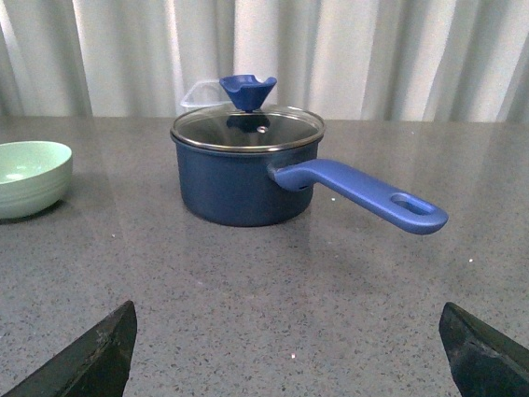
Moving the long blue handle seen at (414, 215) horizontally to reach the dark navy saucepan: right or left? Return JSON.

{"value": "left"}

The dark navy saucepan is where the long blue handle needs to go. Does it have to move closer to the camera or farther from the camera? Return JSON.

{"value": "farther"}

